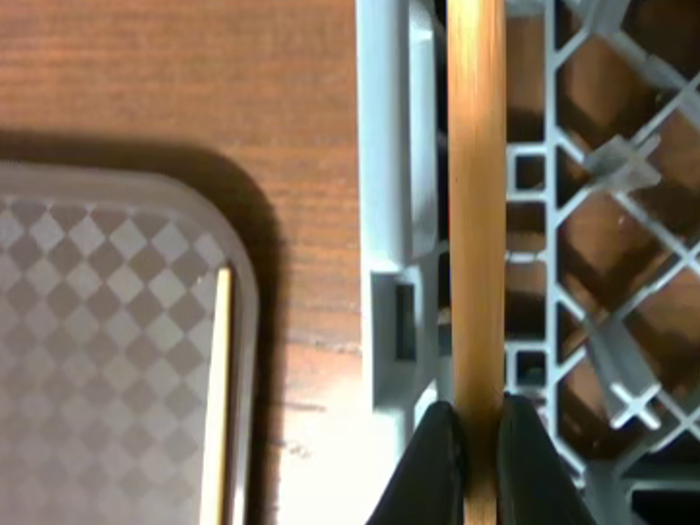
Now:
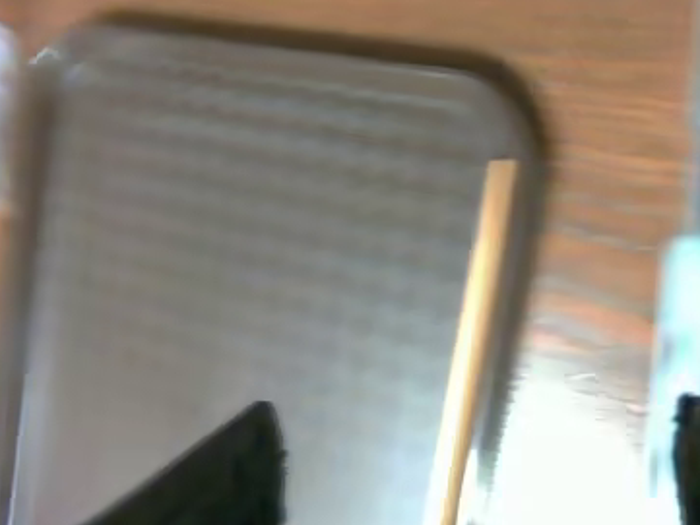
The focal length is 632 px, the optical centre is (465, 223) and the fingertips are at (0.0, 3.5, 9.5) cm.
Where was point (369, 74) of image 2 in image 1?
[63, 182]
